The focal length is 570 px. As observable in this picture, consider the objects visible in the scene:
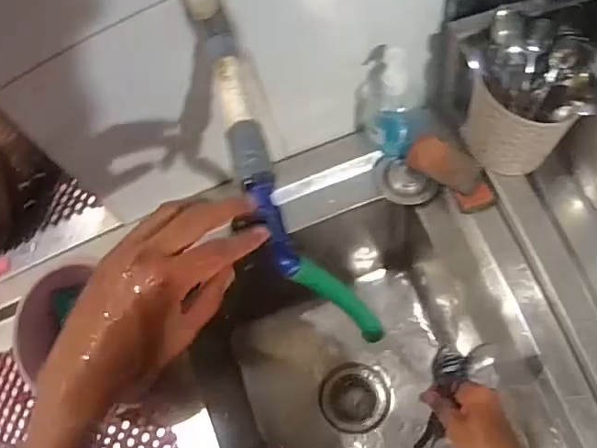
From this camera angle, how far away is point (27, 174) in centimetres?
76.3

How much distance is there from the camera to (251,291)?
40.59 inches

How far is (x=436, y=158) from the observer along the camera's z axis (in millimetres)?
729

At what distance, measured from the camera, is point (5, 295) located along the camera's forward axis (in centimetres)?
79.6

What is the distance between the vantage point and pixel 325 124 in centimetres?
76.7

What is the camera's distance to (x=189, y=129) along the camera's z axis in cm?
66.7

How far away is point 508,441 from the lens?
49.4cm

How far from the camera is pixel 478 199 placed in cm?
71.6
